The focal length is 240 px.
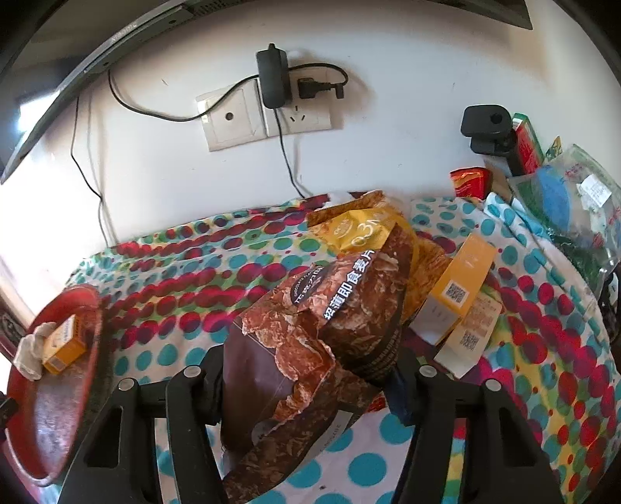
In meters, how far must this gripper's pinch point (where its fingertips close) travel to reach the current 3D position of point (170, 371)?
0.146

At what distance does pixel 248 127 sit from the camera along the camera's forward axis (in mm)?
263

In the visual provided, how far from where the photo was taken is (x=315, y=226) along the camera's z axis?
0.202 m

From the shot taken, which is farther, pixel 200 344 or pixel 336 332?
pixel 200 344

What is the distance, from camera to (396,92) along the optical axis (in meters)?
0.238

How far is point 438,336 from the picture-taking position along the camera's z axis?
5.95 inches

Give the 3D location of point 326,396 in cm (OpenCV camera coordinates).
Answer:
(0.5, 3.8, 6.1)

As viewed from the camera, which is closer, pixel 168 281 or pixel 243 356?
pixel 243 356

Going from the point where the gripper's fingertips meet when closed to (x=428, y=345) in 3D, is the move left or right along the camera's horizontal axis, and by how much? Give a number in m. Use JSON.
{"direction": "right", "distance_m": 0.093}

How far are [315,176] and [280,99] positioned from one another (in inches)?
5.15

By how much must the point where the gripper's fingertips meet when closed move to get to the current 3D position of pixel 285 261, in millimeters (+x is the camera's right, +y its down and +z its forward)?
(-28, -38, 135)

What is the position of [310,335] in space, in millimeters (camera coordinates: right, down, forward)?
(0, 21, 67)

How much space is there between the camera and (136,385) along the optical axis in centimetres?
6.0

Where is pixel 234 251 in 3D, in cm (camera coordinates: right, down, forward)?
(-9.6, -1.6, 29.5)

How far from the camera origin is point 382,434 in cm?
12.1

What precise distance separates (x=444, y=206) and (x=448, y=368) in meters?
0.255

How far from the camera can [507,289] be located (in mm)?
184

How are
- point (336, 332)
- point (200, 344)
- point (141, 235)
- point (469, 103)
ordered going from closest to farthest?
point (336, 332)
point (200, 344)
point (469, 103)
point (141, 235)

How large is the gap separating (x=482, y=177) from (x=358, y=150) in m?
0.203

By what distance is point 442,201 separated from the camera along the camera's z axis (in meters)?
0.321

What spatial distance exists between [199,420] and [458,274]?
0.561ft

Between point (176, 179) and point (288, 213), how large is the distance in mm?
184

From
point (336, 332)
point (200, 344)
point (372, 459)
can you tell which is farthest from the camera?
point (200, 344)

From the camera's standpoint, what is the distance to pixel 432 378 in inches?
2.73

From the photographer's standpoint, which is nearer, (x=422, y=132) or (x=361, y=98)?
(x=361, y=98)

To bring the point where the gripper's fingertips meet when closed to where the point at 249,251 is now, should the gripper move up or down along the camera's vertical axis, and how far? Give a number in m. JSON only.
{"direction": "up", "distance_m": 0.052}

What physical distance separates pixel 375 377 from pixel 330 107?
0.981 ft
